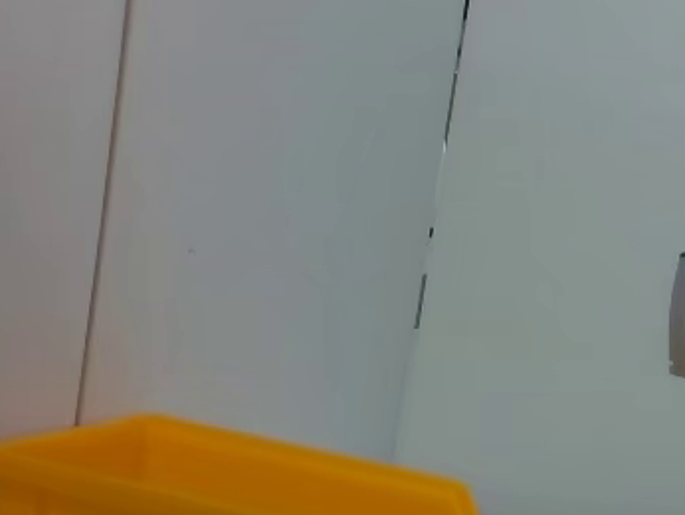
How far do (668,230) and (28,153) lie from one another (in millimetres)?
514

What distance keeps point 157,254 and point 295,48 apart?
168 millimetres

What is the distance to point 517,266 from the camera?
92.6 cm

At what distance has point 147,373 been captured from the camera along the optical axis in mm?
647

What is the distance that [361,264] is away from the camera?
2.802 ft

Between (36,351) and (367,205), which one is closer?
(36,351)

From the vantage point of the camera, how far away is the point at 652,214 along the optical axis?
89.1 centimetres

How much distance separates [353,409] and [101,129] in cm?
36.8

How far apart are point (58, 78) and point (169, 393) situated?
7.78 inches

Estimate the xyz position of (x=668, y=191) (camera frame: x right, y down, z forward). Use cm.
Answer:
(23.9, -4.9, 88.7)

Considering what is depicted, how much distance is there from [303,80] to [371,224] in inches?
5.92

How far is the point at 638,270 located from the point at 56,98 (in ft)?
1.628

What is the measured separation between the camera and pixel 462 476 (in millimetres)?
945

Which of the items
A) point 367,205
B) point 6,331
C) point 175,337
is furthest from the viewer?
point 367,205

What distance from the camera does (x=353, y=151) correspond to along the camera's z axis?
0.816 metres

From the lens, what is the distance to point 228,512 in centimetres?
47.2

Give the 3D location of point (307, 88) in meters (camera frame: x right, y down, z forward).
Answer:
(-0.021, -0.104, 0.750)

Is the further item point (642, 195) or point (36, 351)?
point (642, 195)

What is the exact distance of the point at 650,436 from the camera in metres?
0.896

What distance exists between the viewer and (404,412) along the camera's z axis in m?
0.959

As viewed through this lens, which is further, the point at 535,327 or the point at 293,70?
the point at 535,327

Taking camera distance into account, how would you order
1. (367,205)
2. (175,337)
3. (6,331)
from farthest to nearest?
1. (367,205)
2. (175,337)
3. (6,331)

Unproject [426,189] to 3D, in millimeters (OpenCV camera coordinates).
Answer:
(65, -53, 932)
